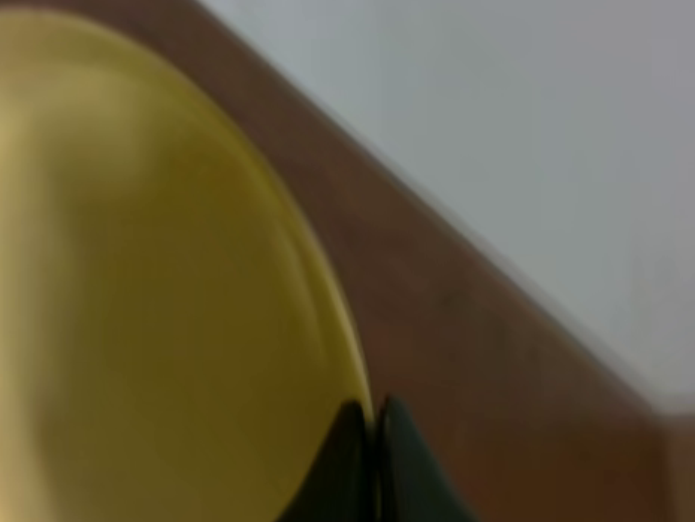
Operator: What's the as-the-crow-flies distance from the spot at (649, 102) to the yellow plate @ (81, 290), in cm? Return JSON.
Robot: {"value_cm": 40.9}
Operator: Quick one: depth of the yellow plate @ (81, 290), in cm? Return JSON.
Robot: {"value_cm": 13.2}
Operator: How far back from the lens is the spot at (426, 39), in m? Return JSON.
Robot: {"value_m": 0.373}
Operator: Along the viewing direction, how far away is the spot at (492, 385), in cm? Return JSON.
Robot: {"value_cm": 51.3}
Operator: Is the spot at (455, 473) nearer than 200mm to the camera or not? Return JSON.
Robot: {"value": false}
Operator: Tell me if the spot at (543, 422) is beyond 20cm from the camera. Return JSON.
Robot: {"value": true}
